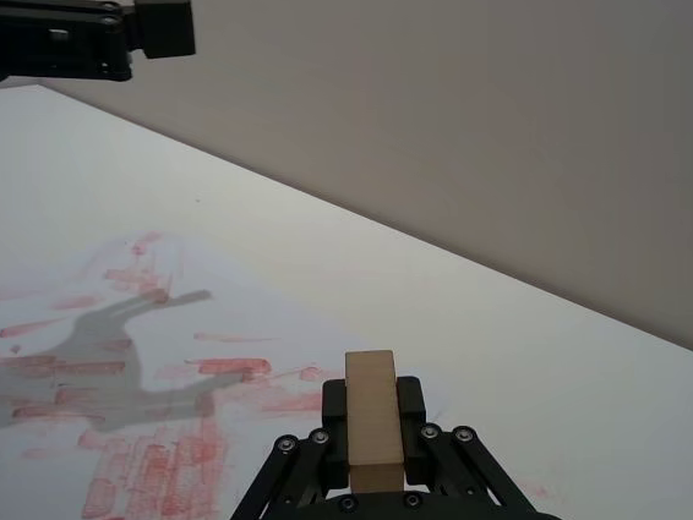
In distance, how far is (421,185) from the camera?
440 mm

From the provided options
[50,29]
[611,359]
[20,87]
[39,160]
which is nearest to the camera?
[50,29]

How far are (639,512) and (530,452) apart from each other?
0.197 ft

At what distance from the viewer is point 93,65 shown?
0.171 m

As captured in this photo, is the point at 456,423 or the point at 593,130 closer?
the point at 456,423

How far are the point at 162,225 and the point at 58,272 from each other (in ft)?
0.311

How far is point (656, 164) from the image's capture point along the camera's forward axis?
1.053 ft

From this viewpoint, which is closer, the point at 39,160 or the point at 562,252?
the point at 562,252

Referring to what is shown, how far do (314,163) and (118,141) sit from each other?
0.840 ft

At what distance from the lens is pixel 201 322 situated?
1.094 feet

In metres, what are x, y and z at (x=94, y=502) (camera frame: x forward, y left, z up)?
(0.224, 0.118, -0.114)

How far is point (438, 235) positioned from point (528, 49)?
17.5 centimetres

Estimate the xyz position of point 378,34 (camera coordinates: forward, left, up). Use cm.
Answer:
(40.0, -2.7, 18.6)

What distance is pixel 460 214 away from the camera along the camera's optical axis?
43.0cm

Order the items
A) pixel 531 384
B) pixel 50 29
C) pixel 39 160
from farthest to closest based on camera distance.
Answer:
pixel 39 160 > pixel 531 384 > pixel 50 29

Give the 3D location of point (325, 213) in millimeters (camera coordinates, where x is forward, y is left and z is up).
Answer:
(480, 21, 46)

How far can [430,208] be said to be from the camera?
1.462 feet

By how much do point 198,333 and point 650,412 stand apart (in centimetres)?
30.0

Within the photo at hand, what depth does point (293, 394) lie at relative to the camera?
288 mm

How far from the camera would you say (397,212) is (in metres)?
0.469

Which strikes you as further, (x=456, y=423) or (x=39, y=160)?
(x=39, y=160)

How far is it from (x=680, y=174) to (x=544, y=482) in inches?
8.67

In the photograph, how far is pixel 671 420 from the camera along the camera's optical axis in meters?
0.298
